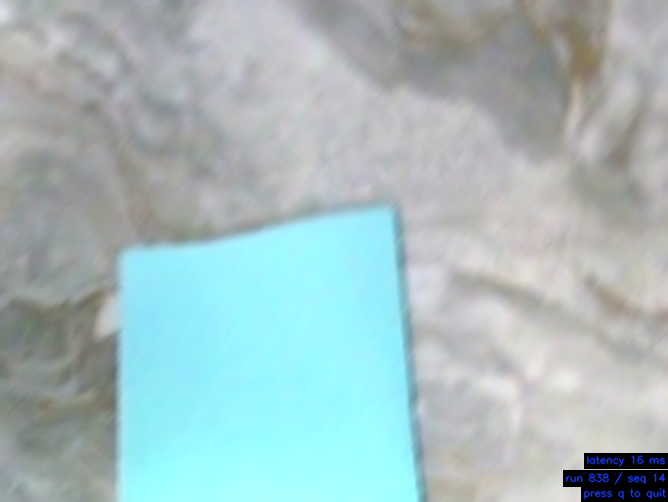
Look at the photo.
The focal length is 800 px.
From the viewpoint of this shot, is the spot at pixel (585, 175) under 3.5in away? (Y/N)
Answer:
N
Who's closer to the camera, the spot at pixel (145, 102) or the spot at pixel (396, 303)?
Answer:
spot at pixel (396, 303)
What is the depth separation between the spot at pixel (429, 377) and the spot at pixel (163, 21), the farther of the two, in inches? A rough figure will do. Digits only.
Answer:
4
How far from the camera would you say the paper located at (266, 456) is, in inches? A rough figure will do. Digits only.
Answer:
10
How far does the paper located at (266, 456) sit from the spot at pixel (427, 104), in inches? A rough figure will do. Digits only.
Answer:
5
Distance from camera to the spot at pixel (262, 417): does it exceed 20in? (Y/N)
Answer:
N
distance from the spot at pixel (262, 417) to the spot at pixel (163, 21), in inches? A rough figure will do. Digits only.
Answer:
7
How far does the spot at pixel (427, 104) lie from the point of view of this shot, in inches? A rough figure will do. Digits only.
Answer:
10
